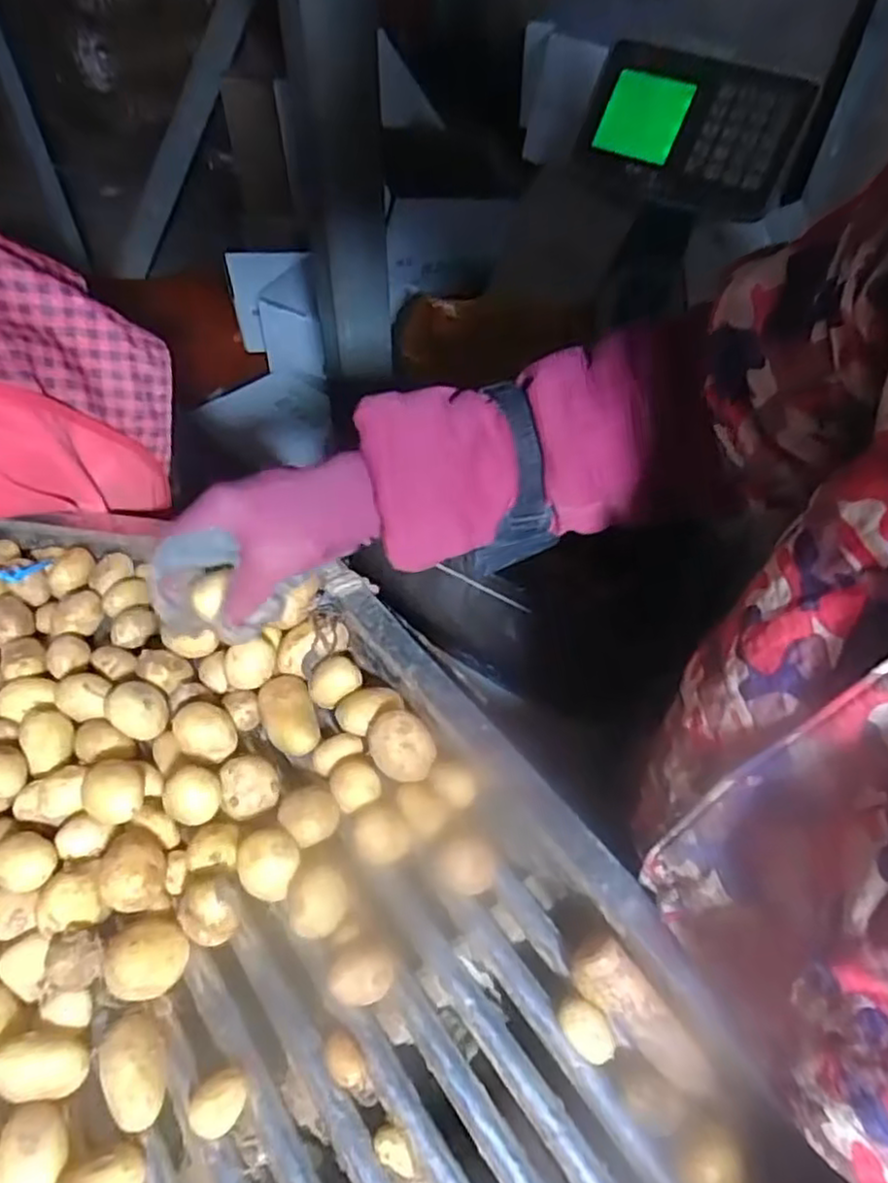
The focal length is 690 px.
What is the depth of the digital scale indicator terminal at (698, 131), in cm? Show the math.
Endpoints: (590, 102), (789, 157)
Actual size ≈ 21.6 cm
Size in the image = √((789 - 590)² + (157 - 102)²) = 206 px
Distance from the camera = focal length · actual size / size in the image = 690 · 21.6 / 206 = 72.3 cm
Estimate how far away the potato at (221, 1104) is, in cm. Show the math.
Endpoints: (218, 1071), (217, 1140)
Actual size ≈ 3.8 cm
Size in the image = √((218 - 217)² + (1140 - 1071)²) = 69 px
Distance from the camera = focal length · actual size / size in the image = 690 · 3.8 / 69 = 38.0 cm
